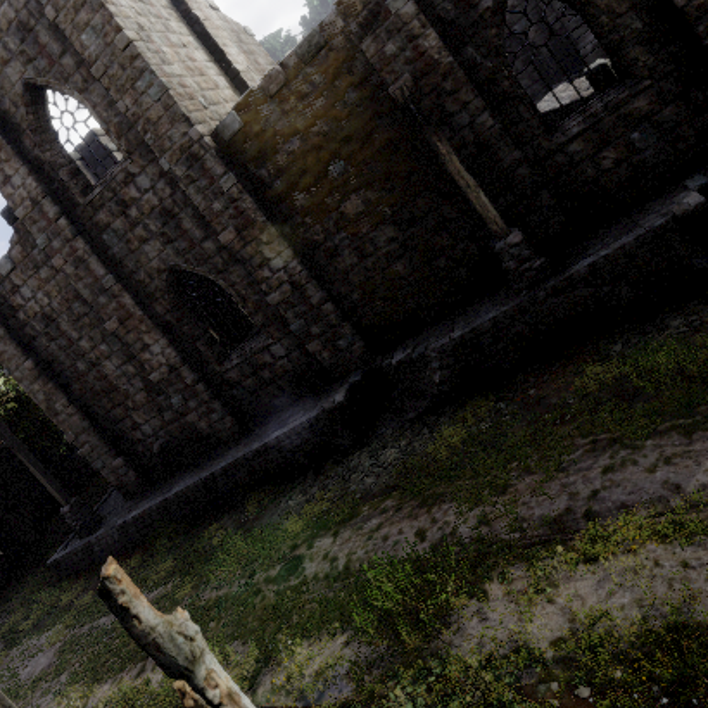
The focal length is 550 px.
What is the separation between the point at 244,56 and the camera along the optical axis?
19.0m

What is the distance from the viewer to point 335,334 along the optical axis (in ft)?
46.6

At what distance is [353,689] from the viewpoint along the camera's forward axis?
7536 millimetres

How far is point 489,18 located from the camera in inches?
429

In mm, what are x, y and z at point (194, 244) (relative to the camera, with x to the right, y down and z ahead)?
(-4294, -2944, 14054)

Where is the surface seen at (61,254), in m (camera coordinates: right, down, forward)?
(-8.31, -2.83, 14.50)

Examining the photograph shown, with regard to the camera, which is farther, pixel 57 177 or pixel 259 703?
pixel 57 177

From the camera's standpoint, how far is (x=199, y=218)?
13.7 m

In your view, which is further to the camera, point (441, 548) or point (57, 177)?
point (57, 177)

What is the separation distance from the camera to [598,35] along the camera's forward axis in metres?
11.0

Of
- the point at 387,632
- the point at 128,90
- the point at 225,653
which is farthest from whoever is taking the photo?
the point at 128,90

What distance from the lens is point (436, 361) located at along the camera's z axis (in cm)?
1240

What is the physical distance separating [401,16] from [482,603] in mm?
10430

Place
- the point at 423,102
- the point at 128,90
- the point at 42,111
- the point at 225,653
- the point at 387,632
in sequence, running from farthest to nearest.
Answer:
the point at 42,111 > the point at 128,90 > the point at 423,102 > the point at 225,653 > the point at 387,632

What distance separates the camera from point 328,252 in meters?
13.6

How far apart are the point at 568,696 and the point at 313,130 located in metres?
11.0

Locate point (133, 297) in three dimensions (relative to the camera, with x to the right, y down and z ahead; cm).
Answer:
(-627, -162, 1482)

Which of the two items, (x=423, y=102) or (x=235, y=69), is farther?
(x=235, y=69)

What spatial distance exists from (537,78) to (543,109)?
6.41 metres

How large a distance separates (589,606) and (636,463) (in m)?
2.24

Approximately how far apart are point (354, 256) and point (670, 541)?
8.80 metres

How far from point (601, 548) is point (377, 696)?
330 centimetres

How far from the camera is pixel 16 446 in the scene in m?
17.5
